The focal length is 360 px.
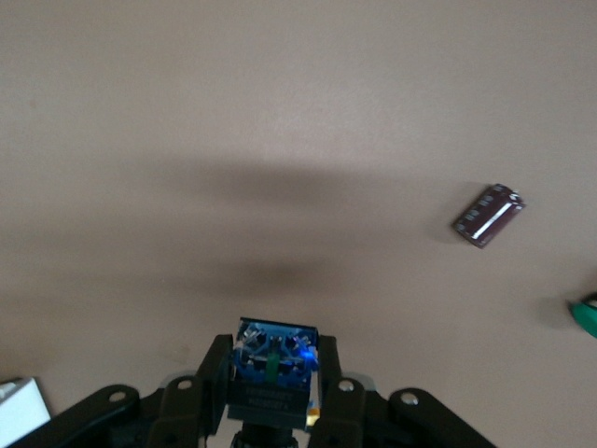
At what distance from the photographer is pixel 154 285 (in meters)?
0.343

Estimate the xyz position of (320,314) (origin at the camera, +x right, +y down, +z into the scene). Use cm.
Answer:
(1.9, 8.4, 34.4)

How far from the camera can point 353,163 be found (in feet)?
1.036

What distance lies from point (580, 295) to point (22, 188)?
0.527 meters

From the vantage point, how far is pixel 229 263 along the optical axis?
1.105 ft

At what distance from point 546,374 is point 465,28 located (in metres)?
0.333

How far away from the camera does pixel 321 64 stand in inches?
11.83

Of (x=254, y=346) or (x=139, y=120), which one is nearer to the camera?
(x=254, y=346)

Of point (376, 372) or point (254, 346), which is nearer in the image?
point (254, 346)

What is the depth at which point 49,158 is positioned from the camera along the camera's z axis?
32.1 centimetres

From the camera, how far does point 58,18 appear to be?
0.298 meters

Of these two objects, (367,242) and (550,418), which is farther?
(550,418)

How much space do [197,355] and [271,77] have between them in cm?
27.0

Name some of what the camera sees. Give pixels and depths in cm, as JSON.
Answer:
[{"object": "brown chip", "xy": [489, 215], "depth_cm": 29.9}, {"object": "button", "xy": [272, 347], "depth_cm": 15.0}]

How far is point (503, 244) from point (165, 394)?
0.315m

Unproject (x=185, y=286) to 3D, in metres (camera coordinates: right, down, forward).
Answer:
(-0.110, 0.058, 0.342)

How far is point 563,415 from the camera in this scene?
0.362 meters

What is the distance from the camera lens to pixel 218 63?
11.89 inches
